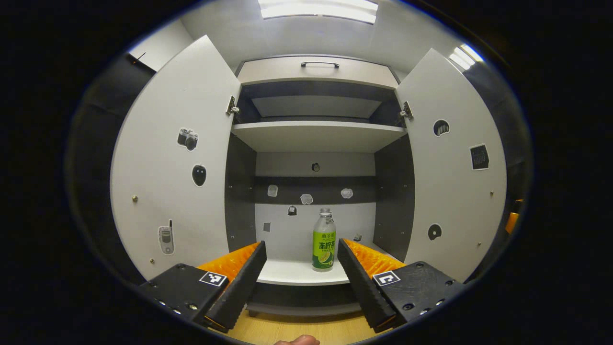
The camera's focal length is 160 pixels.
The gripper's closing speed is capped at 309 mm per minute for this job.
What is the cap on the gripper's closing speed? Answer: 309 mm per minute
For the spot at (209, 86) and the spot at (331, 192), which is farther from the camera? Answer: The spot at (331, 192).
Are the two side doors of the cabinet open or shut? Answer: Both of the side doors are open.
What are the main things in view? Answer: A cabinet, a bottle, stickers, gripper fingers, ceiling lights
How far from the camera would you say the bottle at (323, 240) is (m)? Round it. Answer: 0.36 metres.
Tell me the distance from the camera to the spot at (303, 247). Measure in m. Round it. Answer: 0.56 metres.
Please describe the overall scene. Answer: A wide-angle camera looks into a white and dark grey cabinet, with a gripper's black and orange fingers reaching in from below. A container with a green label stands inside, and small stickers decorate the cabinet's surfaces. Ceiling lights can be seen above.
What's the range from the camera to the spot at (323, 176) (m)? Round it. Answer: 0.59 metres.
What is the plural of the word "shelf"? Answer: The plural of "shelf" is "shelves".
